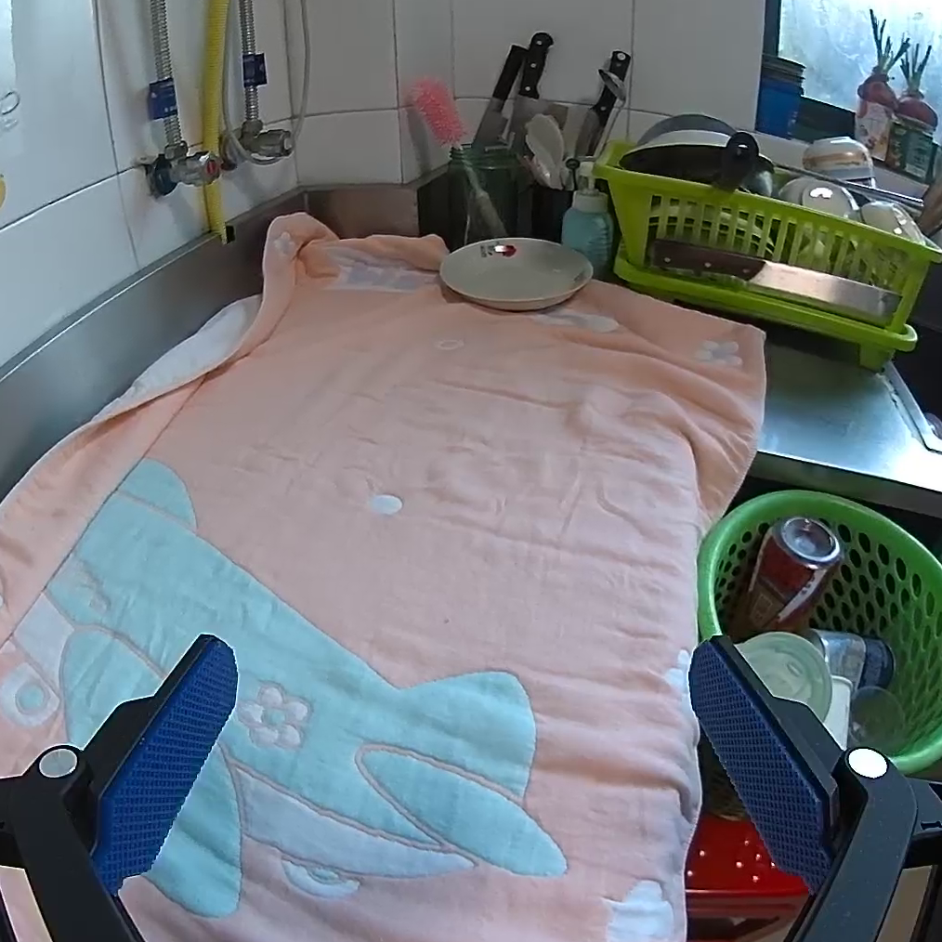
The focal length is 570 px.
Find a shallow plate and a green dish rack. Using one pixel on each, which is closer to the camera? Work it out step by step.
Shallow plate: pixel (513, 272), depth ≈ 68.4 cm
Green dish rack: pixel (693, 213), depth ≈ 53.1 cm
Compare the depths: 53.1 < 68.4
Closer: green dish rack
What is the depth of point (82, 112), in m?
0.348
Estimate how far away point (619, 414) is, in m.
0.467
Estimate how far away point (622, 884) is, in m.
0.207
